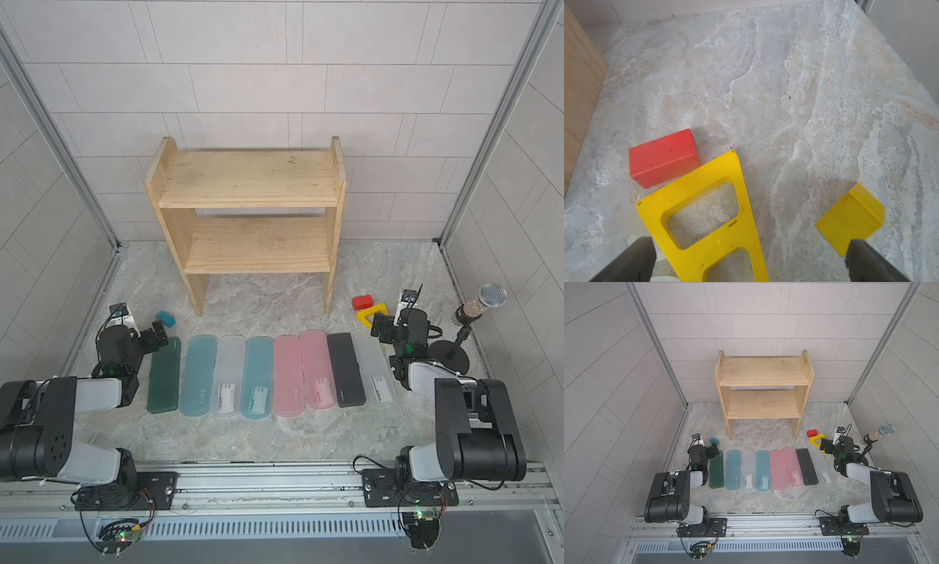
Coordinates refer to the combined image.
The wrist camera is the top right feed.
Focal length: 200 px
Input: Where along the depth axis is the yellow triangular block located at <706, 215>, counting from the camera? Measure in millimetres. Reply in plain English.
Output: About 184 mm.
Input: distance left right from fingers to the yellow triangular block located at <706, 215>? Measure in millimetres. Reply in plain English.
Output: 39 mm left, roughly.
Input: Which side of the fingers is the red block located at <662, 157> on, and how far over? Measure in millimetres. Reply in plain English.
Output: Something like 79 mm left.
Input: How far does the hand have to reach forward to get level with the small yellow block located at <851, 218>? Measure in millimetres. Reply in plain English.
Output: Around 51 mm to go.
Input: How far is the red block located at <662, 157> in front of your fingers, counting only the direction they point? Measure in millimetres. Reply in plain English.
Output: Roughly 90 mm.
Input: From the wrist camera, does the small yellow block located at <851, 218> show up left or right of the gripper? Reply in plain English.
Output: Right, that's it.
